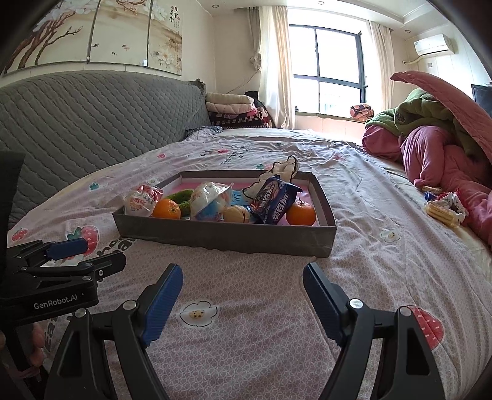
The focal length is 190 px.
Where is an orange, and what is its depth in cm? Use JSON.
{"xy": [301, 213], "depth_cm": 22.0}
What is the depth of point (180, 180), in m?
0.428
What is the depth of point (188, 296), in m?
0.159
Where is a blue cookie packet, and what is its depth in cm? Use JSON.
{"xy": [277, 195], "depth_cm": 22.1}
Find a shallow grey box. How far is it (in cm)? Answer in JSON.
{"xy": [245, 238], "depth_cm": 19.9}
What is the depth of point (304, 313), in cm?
13.3
